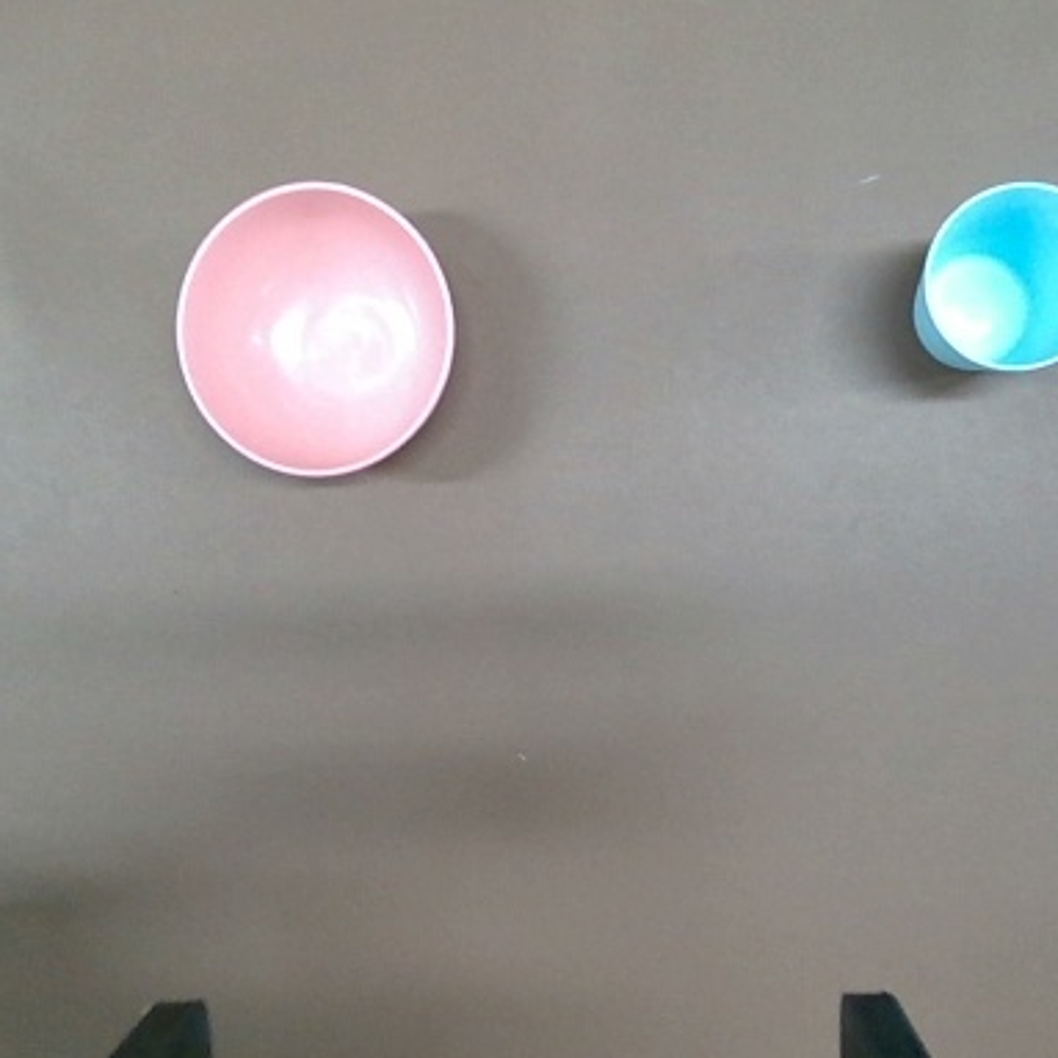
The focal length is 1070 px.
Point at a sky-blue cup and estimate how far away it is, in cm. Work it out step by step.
Position in the image: (1020, 263)
Opposite edges: (1015, 183), (1015, 371)
Size in pixels = 371 - 183 = 188 px
True size ≈ 8.6 cm
Depth = focal length · true size / size in pixels = 1070 · 8.6 / 188 = 48.9 cm
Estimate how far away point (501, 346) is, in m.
0.540
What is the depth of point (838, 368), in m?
0.524
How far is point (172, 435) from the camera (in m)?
0.564
